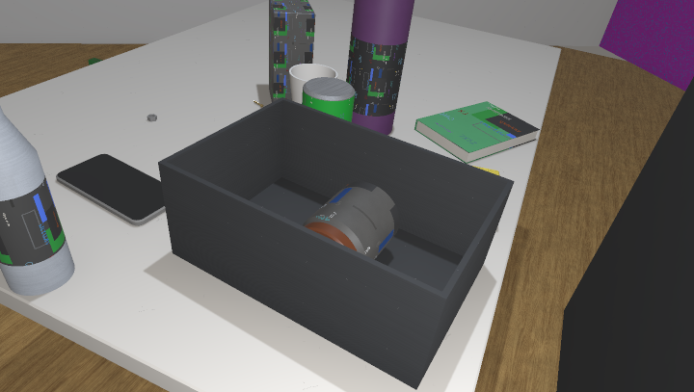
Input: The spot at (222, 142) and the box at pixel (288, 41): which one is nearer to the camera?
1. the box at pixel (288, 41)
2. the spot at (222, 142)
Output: 2
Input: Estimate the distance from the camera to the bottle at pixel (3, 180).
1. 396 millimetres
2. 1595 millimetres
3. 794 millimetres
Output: 1
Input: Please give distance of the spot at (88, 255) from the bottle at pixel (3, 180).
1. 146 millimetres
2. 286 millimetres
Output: 1
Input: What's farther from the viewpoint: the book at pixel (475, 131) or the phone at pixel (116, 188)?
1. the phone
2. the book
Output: 2
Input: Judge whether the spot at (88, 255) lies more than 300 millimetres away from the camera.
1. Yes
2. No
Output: 1
